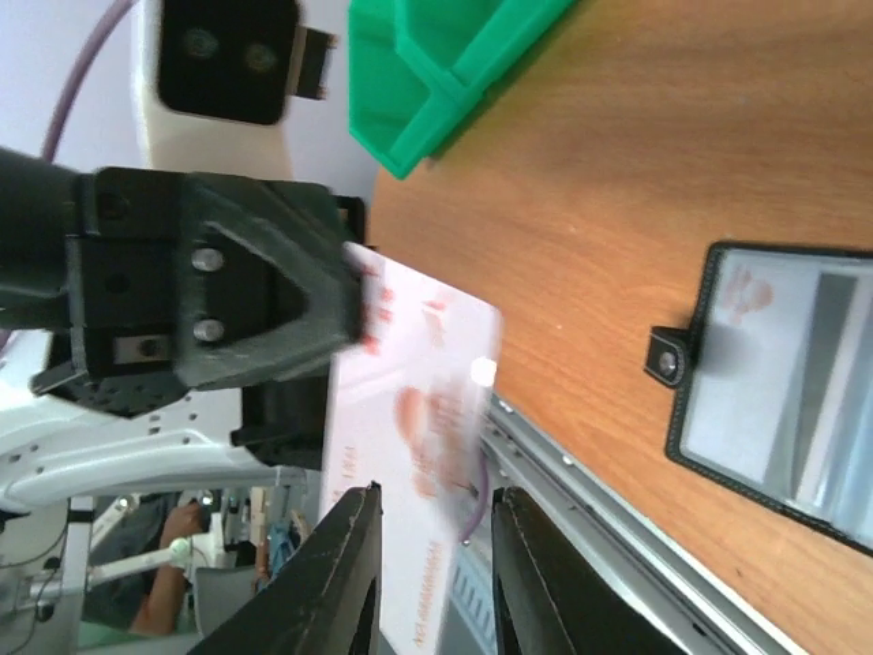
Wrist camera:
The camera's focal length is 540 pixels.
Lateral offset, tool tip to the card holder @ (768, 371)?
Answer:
right 13.2 centimetres
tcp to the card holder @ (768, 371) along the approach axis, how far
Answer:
11.2 centimetres
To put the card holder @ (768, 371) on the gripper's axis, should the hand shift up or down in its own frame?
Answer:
down
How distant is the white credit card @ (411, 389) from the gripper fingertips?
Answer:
2.4 centimetres
